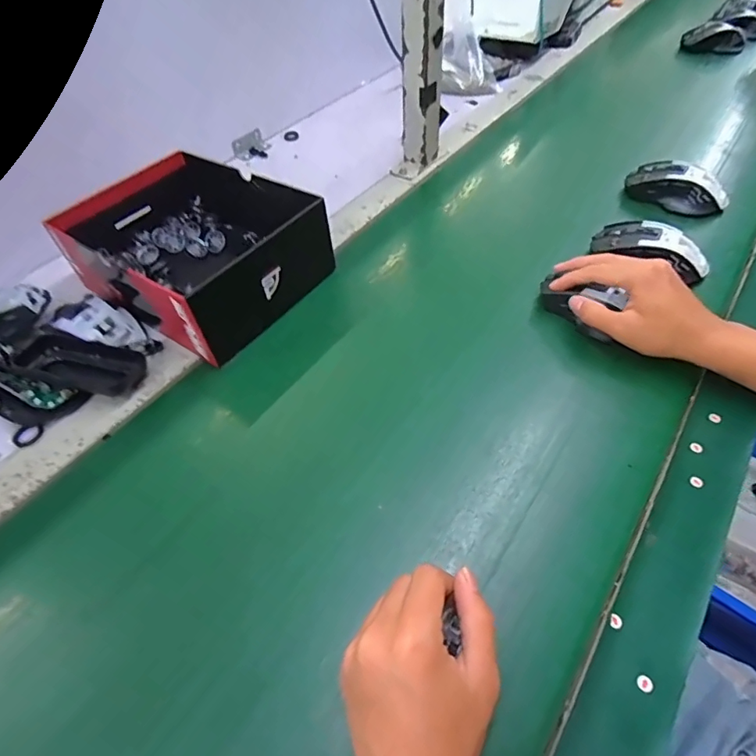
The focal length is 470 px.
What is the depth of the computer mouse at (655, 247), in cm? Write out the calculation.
Endpoints: (594, 234), (709, 271)
Real span: about 13.1 cm
Span in pixels = sqrt((709 - 594)^2 + (271 - 234)^2) = 121 px
Depth = focal length * real span / span in pixels = 470 * 13.1 / 121 = 50.9 cm
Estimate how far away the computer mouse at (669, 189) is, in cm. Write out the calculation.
Endpoints: (626, 176), (729, 201)
Real span: about 13.2 cm
Span in pixels = sqrt((729 - 626)^2 + (201 - 176)^2) = 106 px
Depth = focal length * real span / span in pixels = 470 * 13.2 / 106 = 58.5 cm
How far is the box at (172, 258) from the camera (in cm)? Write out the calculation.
Endpoints: (158, 329), (321, 197)
Real span: about 23.2 cm
Span in pixels = sqrt((321 - 158)^2 + (329 - 197)^2) = 210 px
Depth = focal length * real span / span in pixels = 470 * 23.2 / 210 = 51.9 cm
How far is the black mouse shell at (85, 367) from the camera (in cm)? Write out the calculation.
Endpoints: (21, 349), (143, 381)
Real span: about 12.1 cm
Span in pixels = sqrt((143 - 21)^2 + (381 - 349)^2) = 126 px
Depth = focal length * real span / span in pixels = 470 * 12.1 / 126 = 45.1 cm
